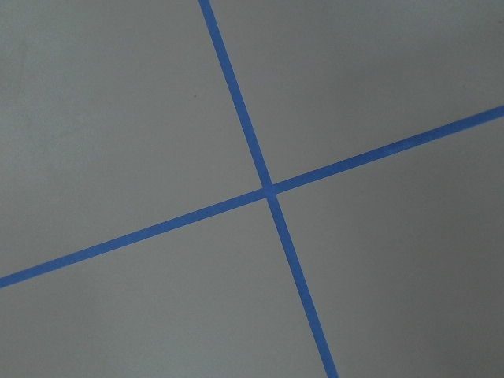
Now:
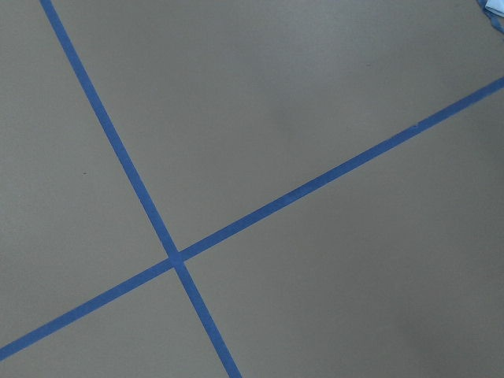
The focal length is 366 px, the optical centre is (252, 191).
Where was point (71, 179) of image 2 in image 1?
[181, 100]
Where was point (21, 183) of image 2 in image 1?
[136, 96]
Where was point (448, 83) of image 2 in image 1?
out of view
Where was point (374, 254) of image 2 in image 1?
[466, 219]
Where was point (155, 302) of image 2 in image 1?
[245, 226]
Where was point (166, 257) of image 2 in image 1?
[260, 187]
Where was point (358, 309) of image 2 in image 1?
[439, 268]
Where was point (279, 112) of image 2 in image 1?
[395, 60]
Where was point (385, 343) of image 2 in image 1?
[459, 306]
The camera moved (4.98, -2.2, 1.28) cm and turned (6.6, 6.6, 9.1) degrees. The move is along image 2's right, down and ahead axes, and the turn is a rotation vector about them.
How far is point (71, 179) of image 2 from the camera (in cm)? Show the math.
Same point in image 1: (181, 100)
Lens distortion: small
With the camera's turn undone = (181, 100) rotated by (-6.6, -6.6, -9.1) degrees = (128, 157)
Shift in x = 128 - 71 = 57 px
Pixels from centre = 128 - 252 = -124 px
Depth = (focal length * move right - pixels from centre * move ahead) / shift = (366 * 4.98 - (-124) * 1.28) / 57 = (1822.68 - (-158.72)) / 57 = 1981.4 / 57 = 34.8 cm
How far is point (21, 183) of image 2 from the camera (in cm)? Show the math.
Same point in image 1: (136, 96)
Lens distortion: small
With the camera's turn undone = (136, 96) rotated by (-6.6, -6.6, -9.1) degrees = (80, 160)
Shift in x = 80 - 21 = 59 px
Pixels from centre = 80 - 252 = -172 px
Depth = (focal length * move right - pixels from centre * move ahead) / shift = (366 * 4.98 - (-172) * 1.28) / 59 = (1822.68 - (-220.16)) / 59 = 2042.84 / 59 = 34.6 cm
